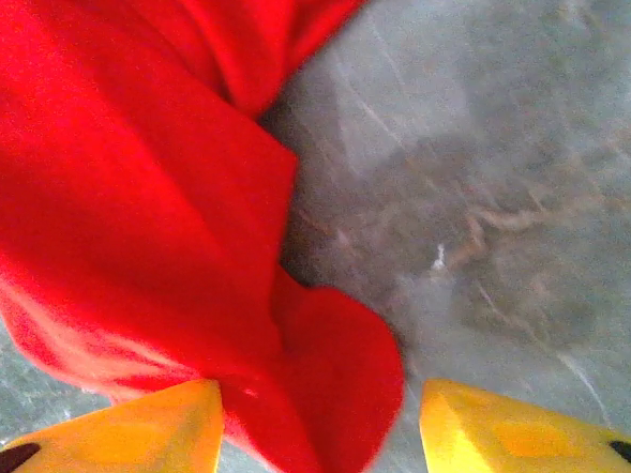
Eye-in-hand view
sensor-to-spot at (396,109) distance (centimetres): 9.2
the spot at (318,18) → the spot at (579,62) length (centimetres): 5.1
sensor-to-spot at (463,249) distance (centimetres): 9.8
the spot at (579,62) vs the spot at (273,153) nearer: spot at (579,62)
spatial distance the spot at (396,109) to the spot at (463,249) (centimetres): 3.6
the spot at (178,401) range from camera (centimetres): 7.9
